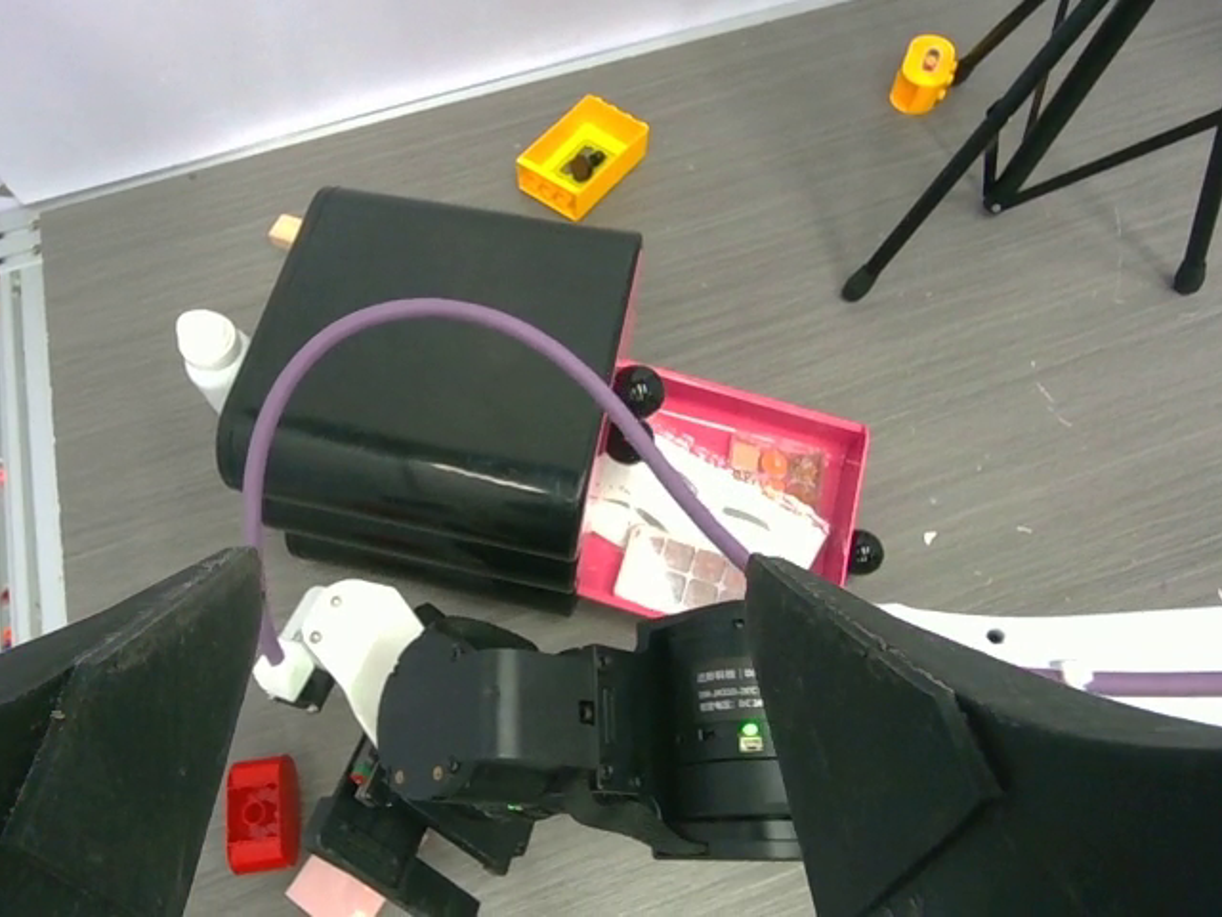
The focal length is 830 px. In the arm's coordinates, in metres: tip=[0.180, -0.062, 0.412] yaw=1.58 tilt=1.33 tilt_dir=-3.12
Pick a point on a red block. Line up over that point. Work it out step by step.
Red block: at (260, 797)
Spot straight below the gripper: (542, 776)
Error right in the image ≈ -0.166 m
Error up in the image ≈ -0.014 m
Image right, in the arm's axes = (cos(yaw), sin(yaw)) = (cos(1.58), sin(1.58)) = (-0.009, 1.000)
Image up, in the arm's axes = (-sin(yaw), cos(yaw)) = (-1.000, -0.009)
Move = error right * image right + error up * image up = -0.166 * (-0.009, 1.000) + (-0.014) * (-1.000, -0.009) = (0.015, -0.166) m
Goal = tip + move = (0.180, -0.062) + (0.015, -0.166) = (0.195, -0.228) m
Length of the move = sqrt(0.015^2 + (-0.166)^2) = 0.167 m
Lined up before moving (within 0.02 m)? 0.167 >= 0.02, so no
